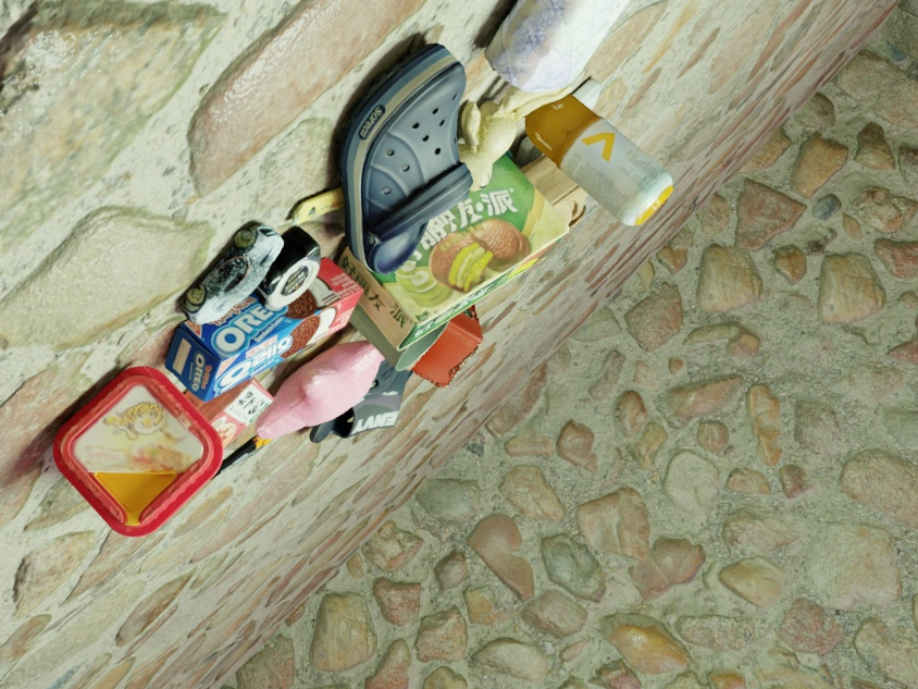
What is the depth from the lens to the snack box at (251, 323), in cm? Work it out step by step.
Edge pixels: (172, 375), (354, 280)
Actual span across the view ≈ 19.1 cm
Span in the image = √((354 - 172)² + (375 - 280)²) = 205 px
Focal length ≈ 1000 px
Distance = focal length × actual span / span in the image = 1000 × 19.1 / 205 = 93.2 cm
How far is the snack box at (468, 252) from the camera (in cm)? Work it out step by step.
Edge pixels: (363, 305), (542, 192)
Actual span across the view ≈ 22.3 cm
Span in the image = √((542 - 363)² + (305 - 192)²) = 212 px
Distance = focal length × actual span / span in the image = 1000 × 22.3 / 212 = 105.2 cm
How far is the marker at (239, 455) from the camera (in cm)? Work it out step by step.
Edge pixels: (213, 476), (271, 439)
Actual span across the view ≈ 8.6 cm
Span in the image = √((271 - 213)² + (476 - 439)²) = 69 px
Distance = focal length × actual span / span in the image = 1000 × 8.6 / 69 = 124.6 cm
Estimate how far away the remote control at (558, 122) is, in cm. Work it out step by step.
Edge pixels: (596, 80), (536, 150)
Actual span across the view ≈ 11.3 cm
Span in the image = √((596 - 536)² + (150 - 80)²) = 92 px
Distance = focal length × actual span / span in the image = 1000 × 11.3 / 92 = 122.8 cm
